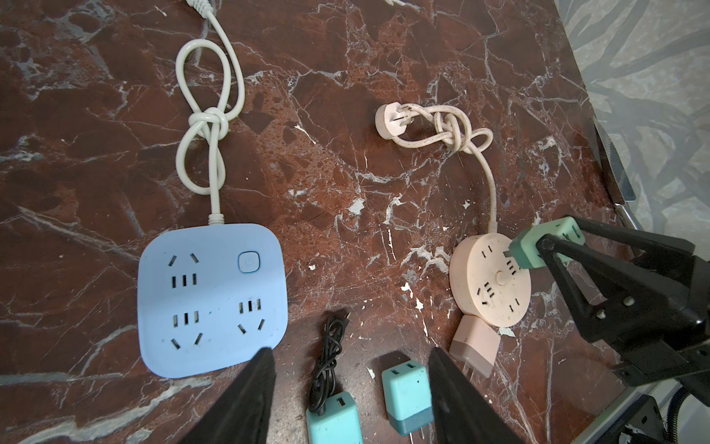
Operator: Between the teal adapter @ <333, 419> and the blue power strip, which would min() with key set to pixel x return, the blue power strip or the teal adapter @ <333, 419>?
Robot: The blue power strip.
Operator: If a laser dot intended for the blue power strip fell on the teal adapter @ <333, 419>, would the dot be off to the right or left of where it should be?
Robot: Right.
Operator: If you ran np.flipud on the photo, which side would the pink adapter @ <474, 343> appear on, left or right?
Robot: Right.
